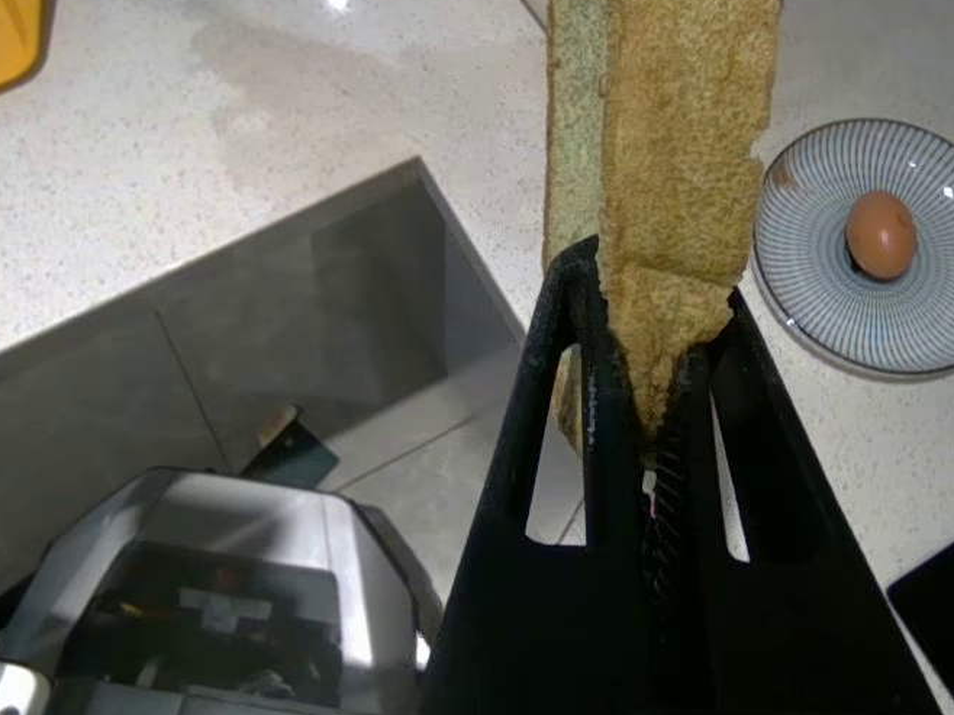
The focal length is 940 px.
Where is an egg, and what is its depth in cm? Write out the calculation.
Pixel: (879, 229)
Edges: (867, 194), (895, 278)
Span in pixels = √((895 - 867)² + (278 - 194)²) = 89 px
True span ≈ 5.8 cm
Distance from the camera = focal length × true span / span in pixels = 940 × 5.8 / 89 = 61.3 cm
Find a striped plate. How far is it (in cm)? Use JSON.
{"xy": [911, 327], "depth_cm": 61.5}
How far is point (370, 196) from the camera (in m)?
0.657
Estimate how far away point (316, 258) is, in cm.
67.4
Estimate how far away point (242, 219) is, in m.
0.619
